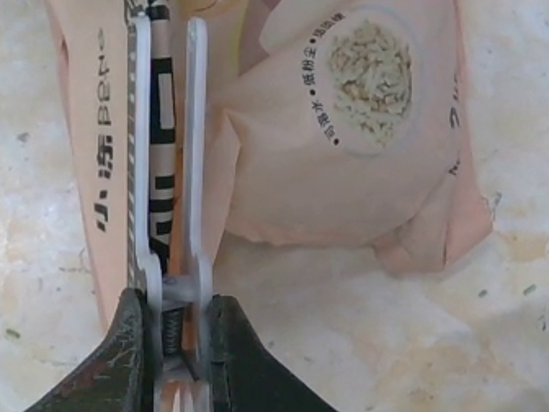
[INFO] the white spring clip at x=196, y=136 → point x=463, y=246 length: 166 mm
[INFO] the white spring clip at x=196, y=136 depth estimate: 153 mm
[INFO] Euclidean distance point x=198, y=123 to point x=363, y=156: 81 mm
